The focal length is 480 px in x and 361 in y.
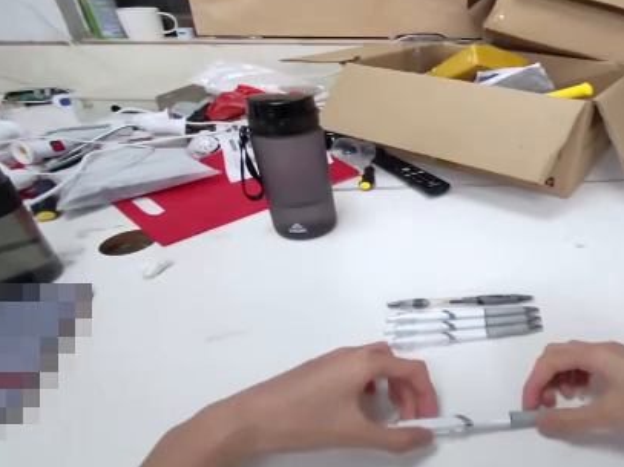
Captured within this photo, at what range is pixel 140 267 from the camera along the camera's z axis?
617 millimetres

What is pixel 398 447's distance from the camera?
1.144ft

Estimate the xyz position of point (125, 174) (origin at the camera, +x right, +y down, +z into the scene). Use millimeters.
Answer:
(-238, -112, 736)

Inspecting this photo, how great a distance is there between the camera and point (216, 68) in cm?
102.5

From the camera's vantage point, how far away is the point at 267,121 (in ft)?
1.615

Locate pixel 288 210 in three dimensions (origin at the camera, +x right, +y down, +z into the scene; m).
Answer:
(-0.024, -0.038, 0.598)

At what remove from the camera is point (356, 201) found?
686mm

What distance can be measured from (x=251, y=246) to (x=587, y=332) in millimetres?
386

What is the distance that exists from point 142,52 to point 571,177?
1054 millimetres

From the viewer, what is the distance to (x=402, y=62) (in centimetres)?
79.8

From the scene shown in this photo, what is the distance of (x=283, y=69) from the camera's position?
103.8 cm

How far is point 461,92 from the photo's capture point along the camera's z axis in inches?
23.68

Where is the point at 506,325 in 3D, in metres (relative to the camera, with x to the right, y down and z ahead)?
(0.179, 0.114, 0.446)

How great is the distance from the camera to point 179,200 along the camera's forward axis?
2.455ft
